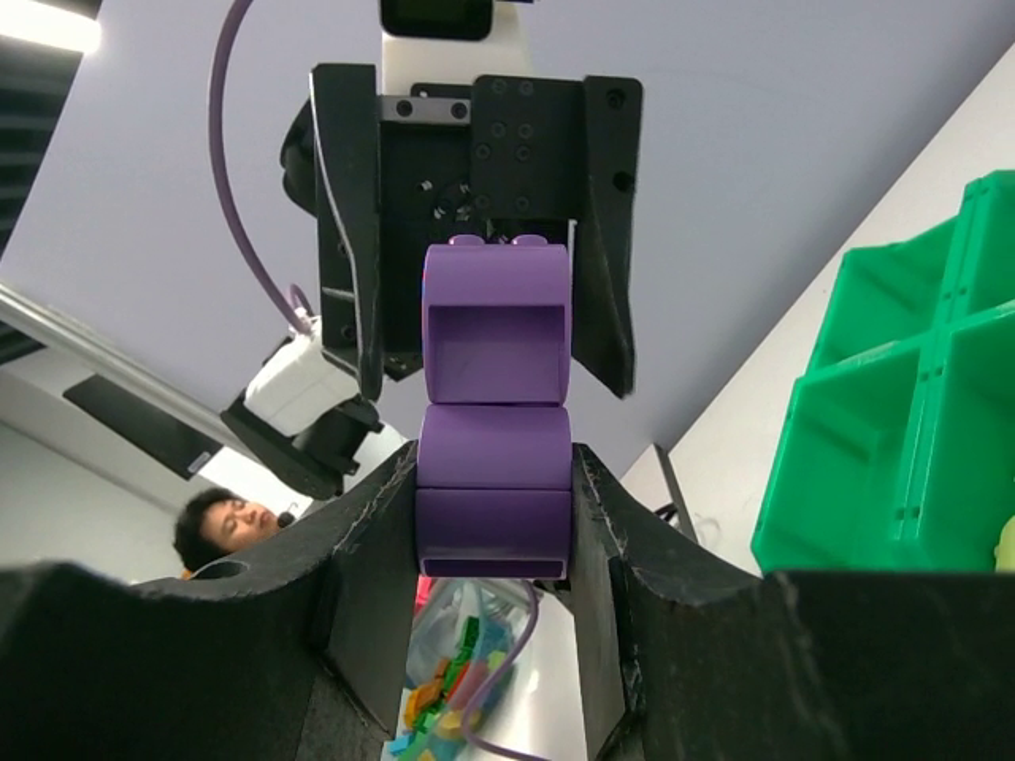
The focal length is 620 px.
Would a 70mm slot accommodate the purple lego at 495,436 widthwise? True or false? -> true
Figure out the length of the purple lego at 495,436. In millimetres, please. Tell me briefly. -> The length of the purple lego at 495,436 is about 72mm.
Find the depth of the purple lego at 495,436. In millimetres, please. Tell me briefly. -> In this image, the depth of the purple lego at 495,436 is roughly 130mm.
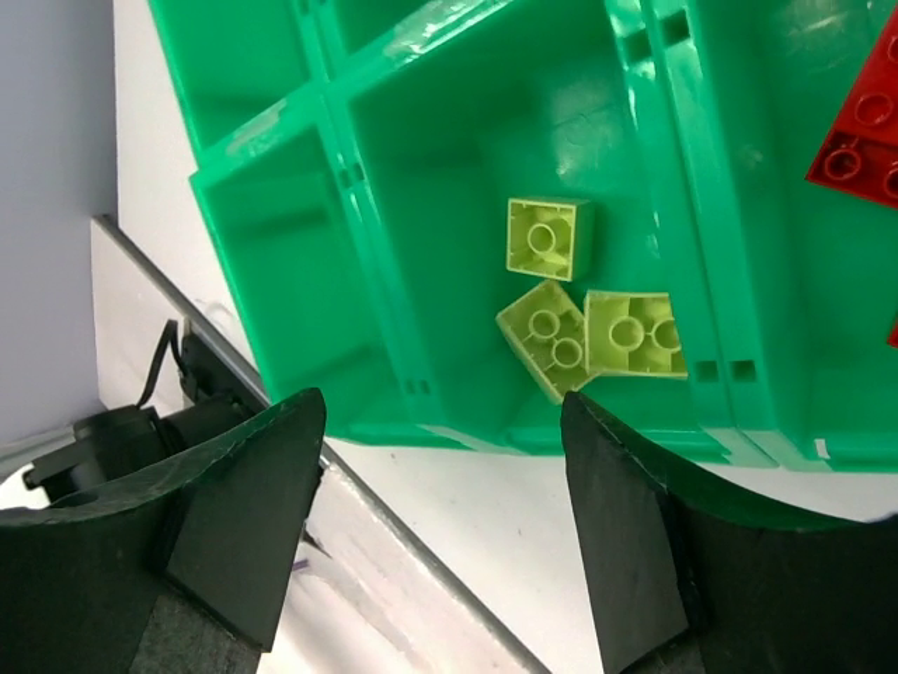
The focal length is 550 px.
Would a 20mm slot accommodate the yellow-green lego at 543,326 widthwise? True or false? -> false
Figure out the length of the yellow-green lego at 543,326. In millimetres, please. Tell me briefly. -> The length of the yellow-green lego at 543,326 is about 47mm.
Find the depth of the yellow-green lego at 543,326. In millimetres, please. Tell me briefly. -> In this image, the depth of the yellow-green lego at 543,326 is roughly 246mm.
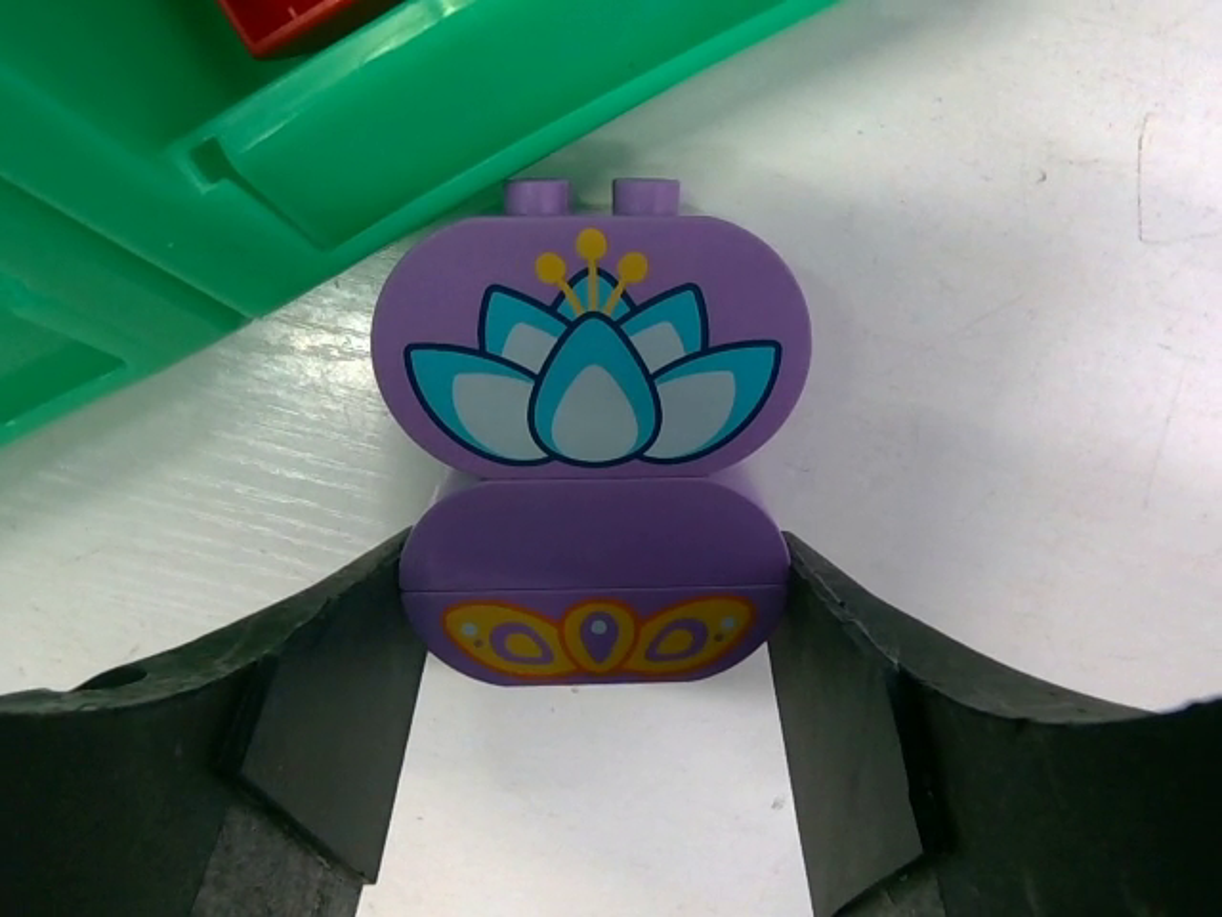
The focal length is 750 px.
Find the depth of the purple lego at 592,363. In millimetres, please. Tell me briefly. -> In this image, the depth of the purple lego at 592,363 is roughly 107mm.
